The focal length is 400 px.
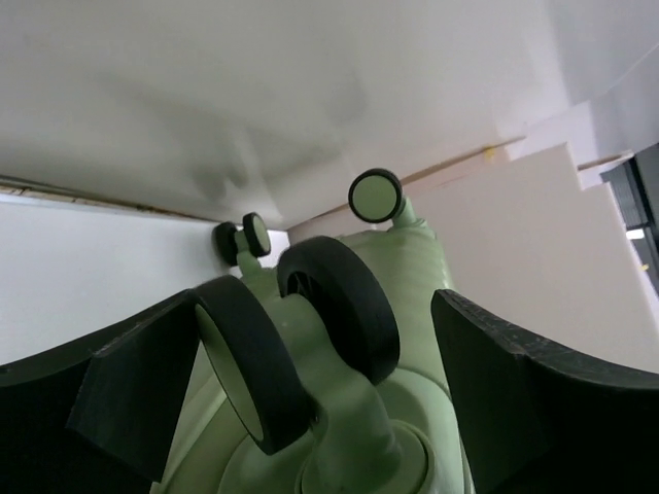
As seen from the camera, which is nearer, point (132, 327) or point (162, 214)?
point (132, 327)

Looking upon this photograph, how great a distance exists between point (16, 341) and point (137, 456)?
19.0 centimetres

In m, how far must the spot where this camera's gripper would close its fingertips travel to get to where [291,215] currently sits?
0.509

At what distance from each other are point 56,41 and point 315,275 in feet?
0.562

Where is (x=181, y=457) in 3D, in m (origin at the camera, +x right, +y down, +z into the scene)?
(-0.055, 0.074, 0.145)

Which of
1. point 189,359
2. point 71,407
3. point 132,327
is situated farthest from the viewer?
point 189,359

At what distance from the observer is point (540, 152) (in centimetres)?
63.9

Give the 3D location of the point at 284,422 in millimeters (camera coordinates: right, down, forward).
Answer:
(-12, 42, 100)

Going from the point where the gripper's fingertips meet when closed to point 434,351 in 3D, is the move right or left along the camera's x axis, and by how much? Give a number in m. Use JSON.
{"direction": "right", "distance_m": 0.053}

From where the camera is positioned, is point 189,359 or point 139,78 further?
point 139,78

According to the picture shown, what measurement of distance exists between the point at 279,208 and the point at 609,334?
0.529 metres

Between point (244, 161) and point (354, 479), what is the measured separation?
329mm

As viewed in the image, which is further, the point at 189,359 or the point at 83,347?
the point at 189,359

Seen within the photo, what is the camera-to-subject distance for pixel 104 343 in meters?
0.092

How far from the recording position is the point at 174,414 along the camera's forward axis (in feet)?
0.398

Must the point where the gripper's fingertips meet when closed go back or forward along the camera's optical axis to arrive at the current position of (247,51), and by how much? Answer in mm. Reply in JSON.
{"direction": "forward", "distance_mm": 83}

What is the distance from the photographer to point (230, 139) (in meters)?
0.335

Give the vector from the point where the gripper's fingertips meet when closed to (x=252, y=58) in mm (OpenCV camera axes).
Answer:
(-42, -133, 90)

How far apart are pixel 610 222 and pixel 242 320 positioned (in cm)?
67.2

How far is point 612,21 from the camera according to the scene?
1.184 ft

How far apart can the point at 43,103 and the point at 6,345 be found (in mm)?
137

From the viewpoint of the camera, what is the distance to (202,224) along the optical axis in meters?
0.457

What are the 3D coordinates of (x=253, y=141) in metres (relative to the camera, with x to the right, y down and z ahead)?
(-0.069, -0.097, 0.352)

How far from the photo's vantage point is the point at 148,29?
192 millimetres

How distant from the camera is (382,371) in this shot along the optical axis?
4.49 inches

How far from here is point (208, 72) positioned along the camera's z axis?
0.239 meters

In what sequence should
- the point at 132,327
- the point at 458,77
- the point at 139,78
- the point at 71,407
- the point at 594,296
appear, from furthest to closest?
the point at 594,296
the point at 458,77
the point at 139,78
the point at 132,327
the point at 71,407
